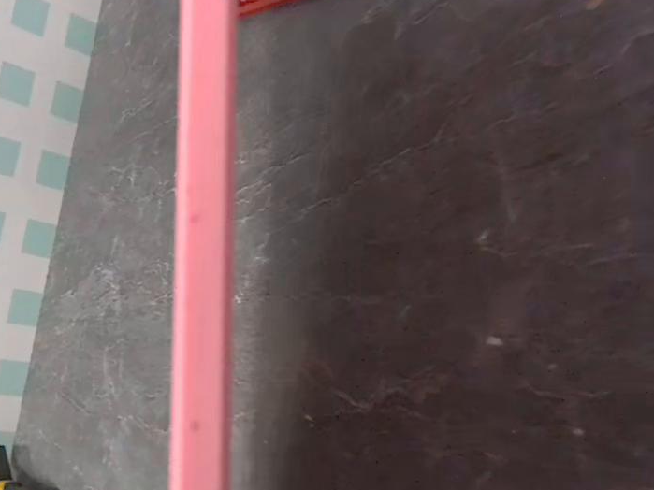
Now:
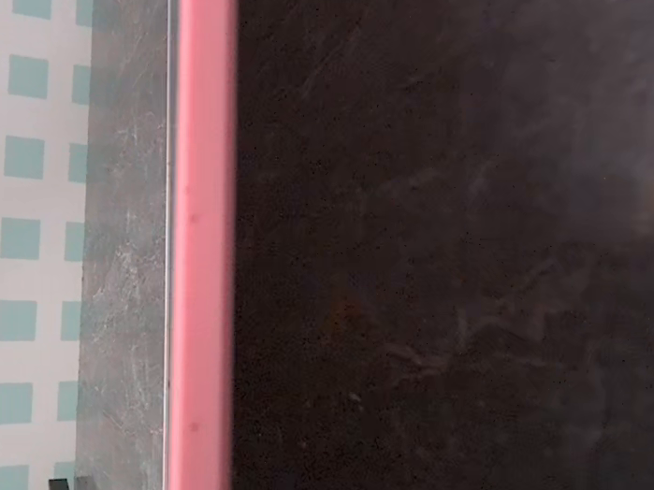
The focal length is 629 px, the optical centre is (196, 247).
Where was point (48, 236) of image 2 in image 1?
[10, 228]
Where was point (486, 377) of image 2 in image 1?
[390, 418]
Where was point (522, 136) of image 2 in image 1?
[428, 298]
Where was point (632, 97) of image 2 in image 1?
[479, 300]
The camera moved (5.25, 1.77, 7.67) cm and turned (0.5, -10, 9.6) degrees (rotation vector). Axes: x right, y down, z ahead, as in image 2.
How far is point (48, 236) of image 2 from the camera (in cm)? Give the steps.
In image 1: (10, 228)
Lens distortion: small
With the camera's turn undone = (10, 228) rotated by (-0.5, 10, -9.6) degrees = (124, 255)
Shift in x = 124 - 48 = 76 px
Pixels from centre = 124 - 196 = -72 px
Depth = (focal length · move right - pixels from centre · move ahead) / shift = (629 · 5.25 - (-72) · 7.67) / 76 = (3302.25 - (-552.24)) / 76 = 3854.49 / 76 = 50.7 cm
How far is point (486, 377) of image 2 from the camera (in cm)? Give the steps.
In image 1: (390, 418)
Lens distortion: small, but non-square pixels can throw off triangulation
Depth by eye ≈ 10.3 cm
